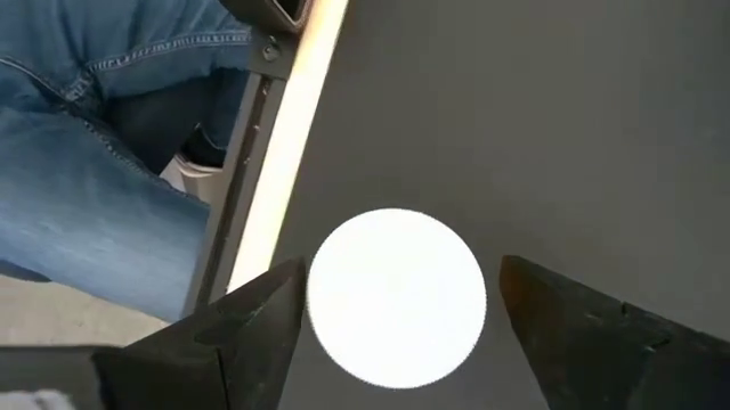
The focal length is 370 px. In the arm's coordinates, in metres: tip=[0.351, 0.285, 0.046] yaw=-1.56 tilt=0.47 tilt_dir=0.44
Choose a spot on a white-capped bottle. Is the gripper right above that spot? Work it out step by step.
White-capped bottle: at (397, 293)
Going straight down, the gripper lands at: (403, 269)
Gap right in the image ≈ 0.000 m
Gap up in the image ≈ -0.004 m
Image right, in the arm's axes = (cos(yaw), sin(yaw)) = (cos(-1.56), sin(-1.56)) = (0.011, -1.000)
Image up, in the arm's axes = (-sin(yaw), cos(yaw)) = (1.000, 0.011)
Move = gap right × image right + gap up × image up = 0.000 × (0.011, -1.000) + (-0.004) × (1.000, 0.011) = (-0.004, 0.000) m
Target = tip + move = (0.351, 0.285) + (-0.004, 0.000) = (0.347, 0.285) m
Distance to move = √((-0.004)² + 0.000²) = 0.004 m
Lined up (within 0.02 m)? 0.004 < 0.02, so yes
